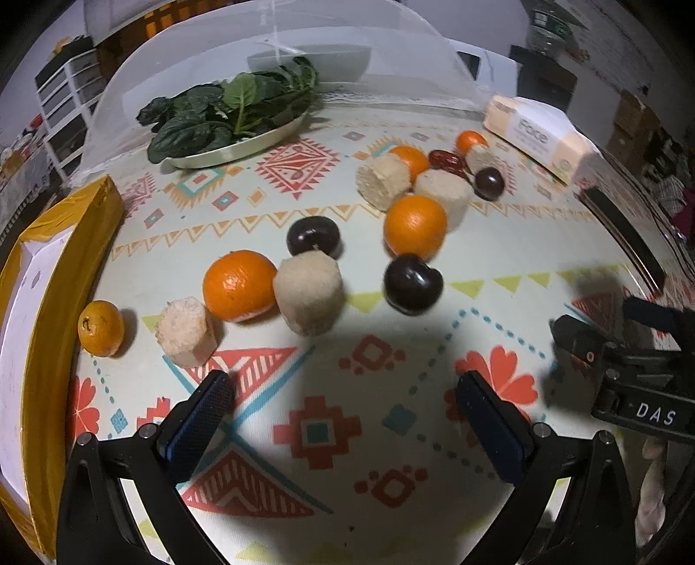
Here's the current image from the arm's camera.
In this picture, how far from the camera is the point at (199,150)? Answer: 19.1 cm
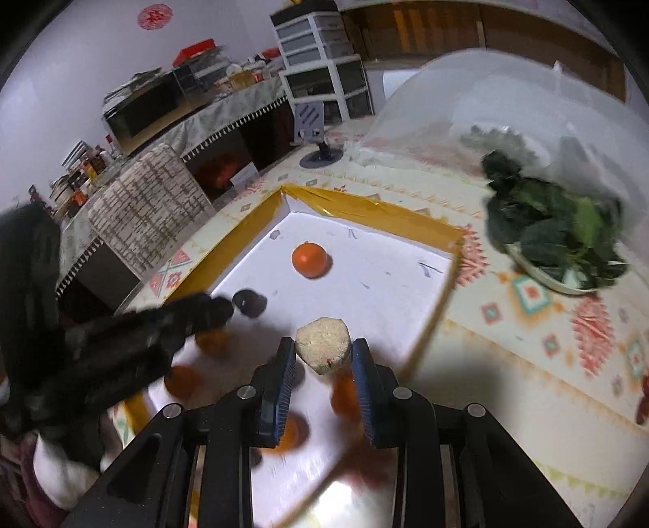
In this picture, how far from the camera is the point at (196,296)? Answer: 17.2 cm
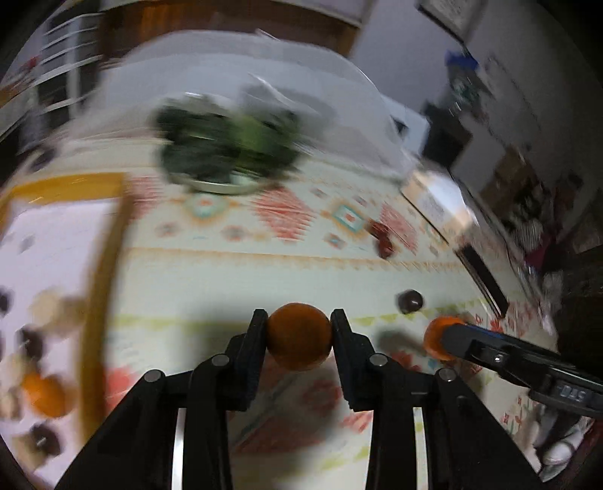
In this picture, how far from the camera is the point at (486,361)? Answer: 9.0 cm
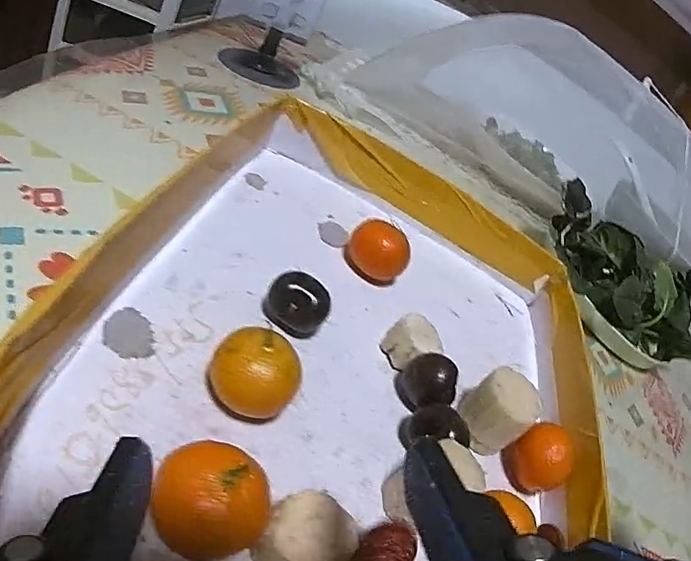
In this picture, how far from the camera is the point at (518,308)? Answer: 34.6 cm
